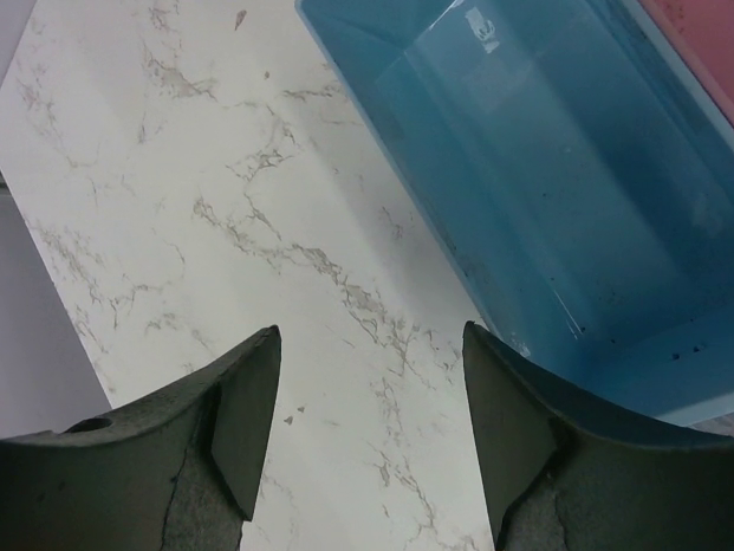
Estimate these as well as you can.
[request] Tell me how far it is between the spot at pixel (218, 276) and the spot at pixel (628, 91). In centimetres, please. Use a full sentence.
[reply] In the real scene, the spot at pixel (218, 276) and the spot at pixel (628, 91) are separated by 24 centimetres, point to point.
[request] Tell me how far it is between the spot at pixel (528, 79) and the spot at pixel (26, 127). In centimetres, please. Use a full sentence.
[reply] In the real scene, the spot at pixel (528, 79) and the spot at pixel (26, 127) are separated by 41 centimetres, point to point.
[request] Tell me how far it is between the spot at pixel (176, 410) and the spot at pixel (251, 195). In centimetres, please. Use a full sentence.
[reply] In the real scene, the spot at pixel (176, 410) and the spot at pixel (251, 195) are separated by 20 centimetres, point to point.
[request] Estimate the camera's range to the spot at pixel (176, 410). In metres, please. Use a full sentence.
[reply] The z-distance from the camera to the spot at pixel (176, 410) is 0.08 metres.
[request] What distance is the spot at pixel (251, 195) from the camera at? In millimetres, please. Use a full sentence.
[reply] From the lens, the spot at pixel (251, 195) is about 272 millimetres away.
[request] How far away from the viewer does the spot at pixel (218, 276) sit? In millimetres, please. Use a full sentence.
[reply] From where the picture was taken, the spot at pixel (218, 276) is about 296 millimetres away.
